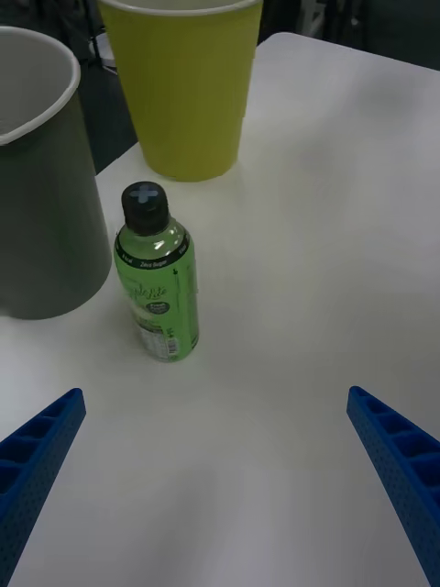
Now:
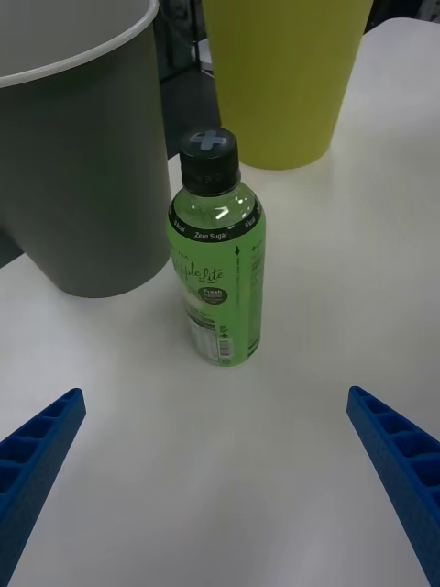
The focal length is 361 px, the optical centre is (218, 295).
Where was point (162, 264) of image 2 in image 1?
[104, 279]
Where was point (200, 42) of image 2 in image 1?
[97, 37]
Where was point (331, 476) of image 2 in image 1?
[268, 432]
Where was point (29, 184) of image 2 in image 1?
out of view
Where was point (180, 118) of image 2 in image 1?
[87, 119]
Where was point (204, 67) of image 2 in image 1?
[106, 63]
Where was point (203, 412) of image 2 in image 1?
[160, 402]
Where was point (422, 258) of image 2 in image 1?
[319, 249]
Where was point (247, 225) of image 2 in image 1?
[180, 251]
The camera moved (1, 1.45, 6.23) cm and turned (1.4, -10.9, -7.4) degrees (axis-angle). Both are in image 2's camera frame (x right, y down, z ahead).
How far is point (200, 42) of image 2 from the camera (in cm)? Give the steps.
Same point in image 1: (97, 37)
Lens distortion: small
Without the rotation = (97, 37) rotated by (-1.4, 10.9, 7.4) degrees = (202, 50)
Parallax in y = 50 - 42 = 8 px, too small to triangulate
Estimated depth ~ 243.0 cm
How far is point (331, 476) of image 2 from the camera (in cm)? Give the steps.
Same point in image 1: (268, 432)
Lens distortion: small
Without the rotation = (268, 432) rotated by (-1.4, 10.9, 7.4) degrees = (321, 458)
Parallax in y = 458 - 476 = -18 px
Pixels from centre = 458 - 295 = 163 px
Depth = (focal length * move down - pixels from centre * move ahead) / parallax = (361 * 1.45 - 163 * 6.23) / (-18) = (523.45 - 1015.49) / (-18) = -492.04 / (-18) = 27.3 cm
